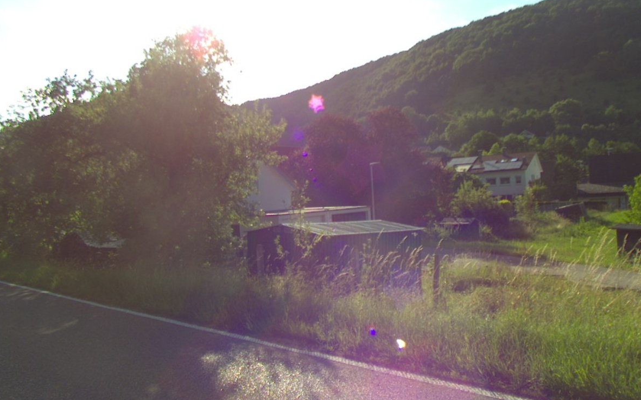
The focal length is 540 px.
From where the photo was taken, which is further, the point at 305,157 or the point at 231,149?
the point at 305,157

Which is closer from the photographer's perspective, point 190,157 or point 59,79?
point 190,157

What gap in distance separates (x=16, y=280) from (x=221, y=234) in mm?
4270

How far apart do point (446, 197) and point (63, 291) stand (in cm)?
3605

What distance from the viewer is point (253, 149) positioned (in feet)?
38.6

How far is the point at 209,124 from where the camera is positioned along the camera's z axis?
1129 centimetres

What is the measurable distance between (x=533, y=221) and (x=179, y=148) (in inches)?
1912

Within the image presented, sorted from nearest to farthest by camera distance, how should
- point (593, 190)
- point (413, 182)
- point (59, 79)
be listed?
point (59, 79) → point (413, 182) → point (593, 190)

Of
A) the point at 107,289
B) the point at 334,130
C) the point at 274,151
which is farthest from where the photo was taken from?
the point at 334,130

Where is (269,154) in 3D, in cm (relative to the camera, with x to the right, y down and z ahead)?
(-119, -103, 1259)

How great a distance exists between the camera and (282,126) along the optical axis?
12926 millimetres

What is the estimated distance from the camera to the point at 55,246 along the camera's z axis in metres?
16.9

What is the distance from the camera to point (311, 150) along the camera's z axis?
41882 millimetres

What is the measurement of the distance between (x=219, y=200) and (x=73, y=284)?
10.1ft

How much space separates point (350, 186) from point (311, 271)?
1169 inches

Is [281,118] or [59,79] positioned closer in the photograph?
[281,118]

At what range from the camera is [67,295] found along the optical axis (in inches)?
366

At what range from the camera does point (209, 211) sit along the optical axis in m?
11.0

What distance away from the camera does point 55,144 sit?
61.1 ft

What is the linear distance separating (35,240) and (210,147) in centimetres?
818

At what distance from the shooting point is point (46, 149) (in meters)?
16.9

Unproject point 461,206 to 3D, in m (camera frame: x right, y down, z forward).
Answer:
(12.68, 0.55, 48.69)

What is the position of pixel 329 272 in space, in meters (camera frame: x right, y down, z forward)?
(0.16, 1.29, 9.88)
